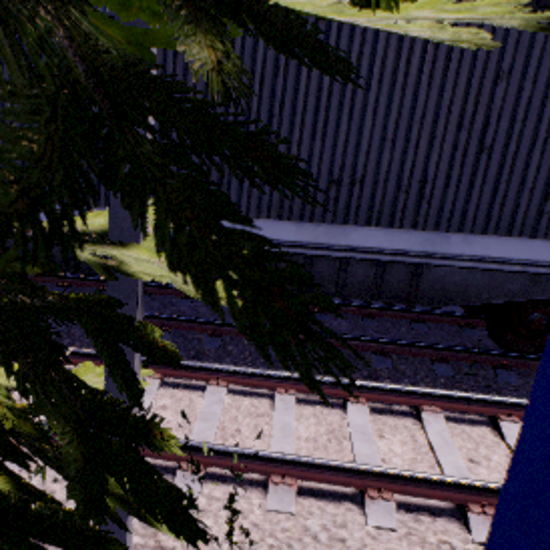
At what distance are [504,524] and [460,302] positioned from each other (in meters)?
6.55

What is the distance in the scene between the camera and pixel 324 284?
30.1 ft

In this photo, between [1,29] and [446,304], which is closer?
[1,29]

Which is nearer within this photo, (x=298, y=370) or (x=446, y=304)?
(x=298, y=370)

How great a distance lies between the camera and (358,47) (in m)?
8.73

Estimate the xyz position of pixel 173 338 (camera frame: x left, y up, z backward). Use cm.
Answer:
(147, -91, -928)

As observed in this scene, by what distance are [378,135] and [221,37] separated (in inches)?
313

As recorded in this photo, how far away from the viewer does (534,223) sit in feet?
29.8

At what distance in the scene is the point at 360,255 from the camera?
8.96 metres

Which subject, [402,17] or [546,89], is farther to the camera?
[546,89]

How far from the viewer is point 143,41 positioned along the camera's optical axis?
9.60ft

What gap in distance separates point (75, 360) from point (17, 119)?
707 cm

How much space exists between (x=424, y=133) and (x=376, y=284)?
1866 millimetres

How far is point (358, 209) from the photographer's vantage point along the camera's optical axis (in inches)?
358

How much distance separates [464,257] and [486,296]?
25.2 inches

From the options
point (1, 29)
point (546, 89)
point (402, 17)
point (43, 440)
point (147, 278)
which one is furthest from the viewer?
point (546, 89)

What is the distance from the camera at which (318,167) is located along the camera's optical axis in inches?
354

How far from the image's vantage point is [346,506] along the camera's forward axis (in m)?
5.22

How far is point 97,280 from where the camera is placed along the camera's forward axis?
38.1ft

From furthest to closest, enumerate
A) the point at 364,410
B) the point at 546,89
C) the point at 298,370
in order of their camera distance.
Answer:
the point at 546,89 > the point at 364,410 > the point at 298,370

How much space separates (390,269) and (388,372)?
134 cm

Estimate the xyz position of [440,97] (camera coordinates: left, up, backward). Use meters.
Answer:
(-1.84, 1.99, -8.83)

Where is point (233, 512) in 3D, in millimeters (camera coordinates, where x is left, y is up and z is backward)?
(212, -1315, -3438)
